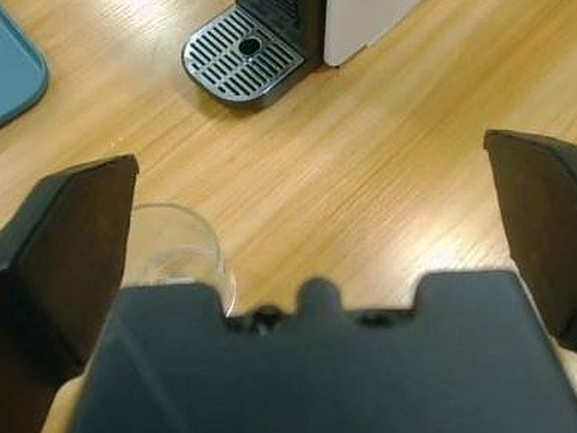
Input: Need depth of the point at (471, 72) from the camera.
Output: roughly 37.3 centimetres
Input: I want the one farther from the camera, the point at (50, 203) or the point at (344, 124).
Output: the point at (344, 124)
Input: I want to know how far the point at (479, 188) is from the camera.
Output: roughly 33.7 centimetres
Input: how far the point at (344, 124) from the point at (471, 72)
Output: roughly 12.5 centimetres
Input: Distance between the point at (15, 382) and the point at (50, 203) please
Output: roughly 3.2 centimetres
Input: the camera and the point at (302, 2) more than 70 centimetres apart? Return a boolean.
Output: false
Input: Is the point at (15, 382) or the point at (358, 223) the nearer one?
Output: the point at (15, 382)
